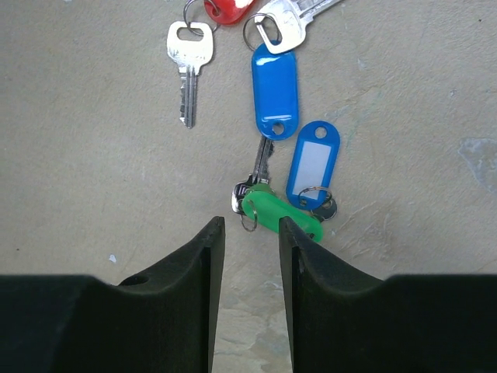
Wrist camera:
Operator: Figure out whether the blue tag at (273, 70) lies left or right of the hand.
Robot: right
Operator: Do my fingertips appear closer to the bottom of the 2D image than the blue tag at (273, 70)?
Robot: yes
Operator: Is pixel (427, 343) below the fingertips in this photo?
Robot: yes
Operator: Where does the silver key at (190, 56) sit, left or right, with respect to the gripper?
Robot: left
